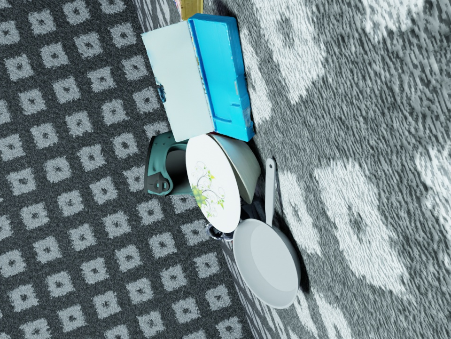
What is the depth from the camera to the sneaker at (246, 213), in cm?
108.5
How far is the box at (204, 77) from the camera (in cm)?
81.1
